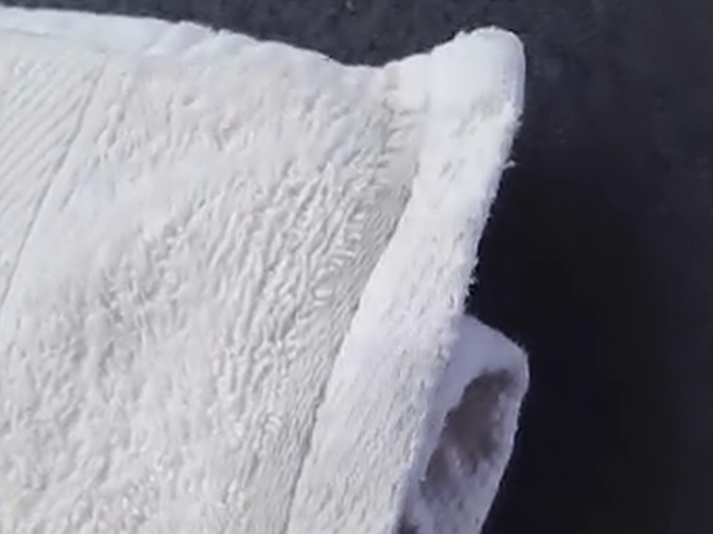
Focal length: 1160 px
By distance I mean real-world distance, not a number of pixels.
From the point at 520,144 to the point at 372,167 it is 4 cm.
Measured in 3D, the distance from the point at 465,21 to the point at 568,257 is 4 cm.
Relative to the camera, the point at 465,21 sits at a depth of 18 cm.
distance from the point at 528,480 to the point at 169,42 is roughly 8 cm
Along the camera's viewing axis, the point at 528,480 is 16 cm out.
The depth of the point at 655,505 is 15 cm.
